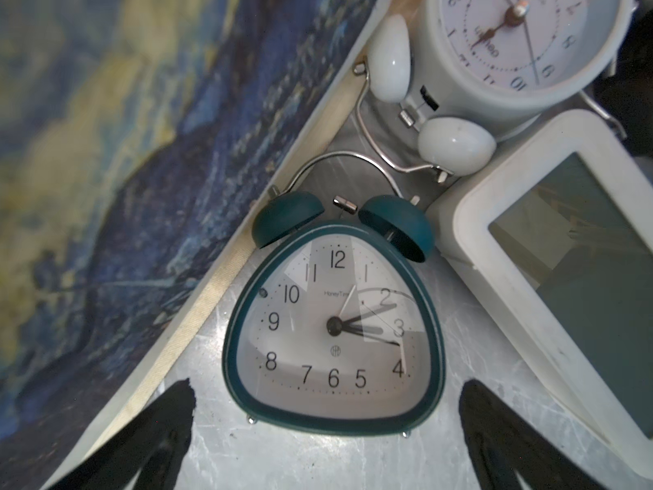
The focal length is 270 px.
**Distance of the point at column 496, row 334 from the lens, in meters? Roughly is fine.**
Around 0.16 m.

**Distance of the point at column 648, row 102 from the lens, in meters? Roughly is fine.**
Around 0.12 m.

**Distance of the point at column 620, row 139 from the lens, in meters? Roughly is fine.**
Around 0.13 m.

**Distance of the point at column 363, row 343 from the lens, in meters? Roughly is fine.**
Around 0.11 m.

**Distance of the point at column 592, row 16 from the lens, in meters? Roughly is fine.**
Around 0.10 m.

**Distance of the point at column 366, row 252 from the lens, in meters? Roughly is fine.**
Around 0.11 m.

